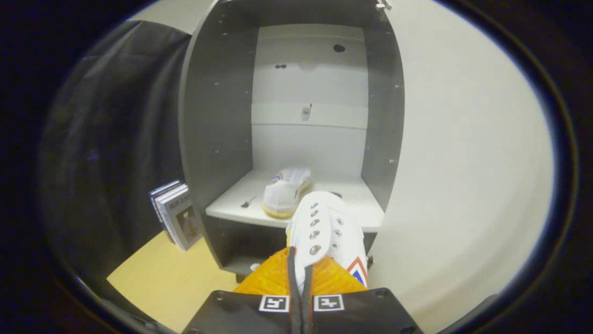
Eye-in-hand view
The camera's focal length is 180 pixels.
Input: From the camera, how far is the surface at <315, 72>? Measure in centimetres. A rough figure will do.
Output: 46 centimetres
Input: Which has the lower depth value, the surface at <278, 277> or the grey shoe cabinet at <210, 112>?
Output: The surface at <278, 277>
